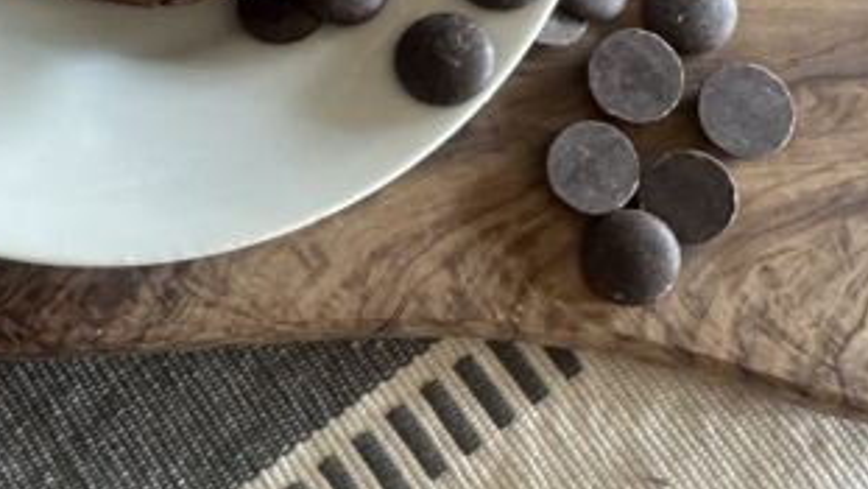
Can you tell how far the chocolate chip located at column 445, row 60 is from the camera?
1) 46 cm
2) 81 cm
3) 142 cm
1
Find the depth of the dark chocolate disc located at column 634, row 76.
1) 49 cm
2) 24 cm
1
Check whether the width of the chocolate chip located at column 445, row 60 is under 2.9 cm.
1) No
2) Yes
2
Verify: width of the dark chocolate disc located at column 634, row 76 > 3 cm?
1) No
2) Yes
1
